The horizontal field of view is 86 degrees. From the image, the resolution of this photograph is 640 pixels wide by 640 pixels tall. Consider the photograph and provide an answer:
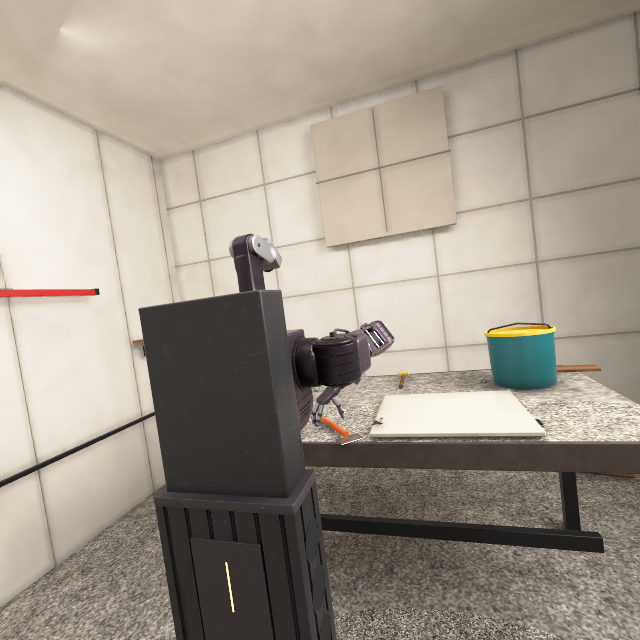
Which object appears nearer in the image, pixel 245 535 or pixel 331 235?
pixel 245 535

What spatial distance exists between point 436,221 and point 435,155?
42.3cm

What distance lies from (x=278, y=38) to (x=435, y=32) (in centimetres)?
87.0

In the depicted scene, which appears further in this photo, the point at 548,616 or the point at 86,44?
the point at 86,44

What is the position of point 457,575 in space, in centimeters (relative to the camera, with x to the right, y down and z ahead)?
(58.4, 108.5, 144.3)

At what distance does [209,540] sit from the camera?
55.7 cm

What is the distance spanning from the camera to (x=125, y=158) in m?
2.593

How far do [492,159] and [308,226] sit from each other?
1.309 metres

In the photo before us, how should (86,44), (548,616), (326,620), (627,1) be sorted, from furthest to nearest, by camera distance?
(627,1), (86,44), (548,616), (326,620)

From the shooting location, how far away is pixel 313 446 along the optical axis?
108.8 centimetres

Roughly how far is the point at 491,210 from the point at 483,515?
5.967 ft

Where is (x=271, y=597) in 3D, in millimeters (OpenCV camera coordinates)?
(-76, 435, 533)

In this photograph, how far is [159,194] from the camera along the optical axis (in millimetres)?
2897

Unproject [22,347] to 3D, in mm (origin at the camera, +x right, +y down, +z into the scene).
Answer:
(-1577, 146, 1802)

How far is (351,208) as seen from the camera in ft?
7.911

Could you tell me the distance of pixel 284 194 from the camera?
103.64 inches

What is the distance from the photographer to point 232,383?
537mm

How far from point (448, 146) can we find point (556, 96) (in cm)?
66.6

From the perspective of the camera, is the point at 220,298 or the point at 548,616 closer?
the point at 220,298

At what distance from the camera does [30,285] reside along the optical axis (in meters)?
1.871

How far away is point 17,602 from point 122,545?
45.2 cm

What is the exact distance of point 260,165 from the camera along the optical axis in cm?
267.0

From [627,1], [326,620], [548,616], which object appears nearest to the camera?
[326,620]
